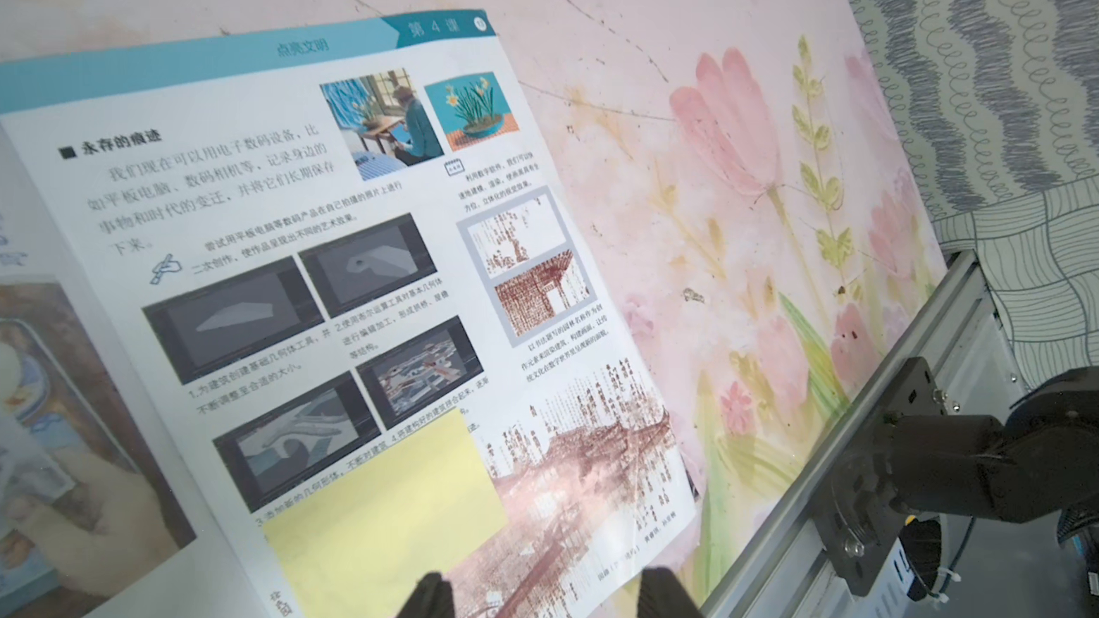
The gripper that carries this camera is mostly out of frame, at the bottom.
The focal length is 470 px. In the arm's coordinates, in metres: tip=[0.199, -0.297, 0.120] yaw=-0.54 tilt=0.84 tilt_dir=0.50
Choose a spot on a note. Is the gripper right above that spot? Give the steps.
Note: at (385, 523)
Going straight down, the gripper lands at: (420, 529)
Gap right in the image ~ -0.013 m
Gap up in the image ~ 0.003 m
Image right, in the arm's axes = (cos(yaw), sin(yaw)) = (cos(-0.54), sin(-0.54)) = (0.858, -0.514)
Image up, in the arm's axes = (-sin(yaw), cos(yaw)) = (0.514, 0.858)
Move = gap right * image right + gap up * image up = -0.013 * (0.858, -0.514) + 0.003 * (0.514, 0.858) = (-0.010, 0.009) m
Goal = tip + move = (0.199, -0.297) + (-0.010, 0.009) = (0.189, -0.288) m
Distance to move = sqrt((-0.010)**2 + 0.009**2) = 0.013 m
Lined up (within 0.02 m)? 0.013 < 0.02, so yes
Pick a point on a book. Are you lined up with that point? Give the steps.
Book: at (290, 225)
Going straight down, the gripper lands at: (420, 529)
Gap right in the image ~ -0.054 m
Gap up in the image ~ 0.102 m
Image right, in the arm's axes = (cos(yaw), sin(yaw)) = (cos(-0.54), sin(-0.54)) = (0.858, -0.514)
Image up, in the arm's axes = (-sin(yaw), cos(yaw)) = (0.514, 0.858)
Move = gap right * image right + gap up * image up = -0.054 * (0.858, -0.514) + 0.102 * (0.514, 0.858) = (0.006, 0.115) m
Goal = tip + move = (0.199, -0.297) + (0.006, 0.115) = (0.205, -0.182) m
Distance to move = sqrt(0.006**2 + 0.115**2) = 0.115 m
Lined up (within 0.02 m)? 0.115 >= 0.02, so no
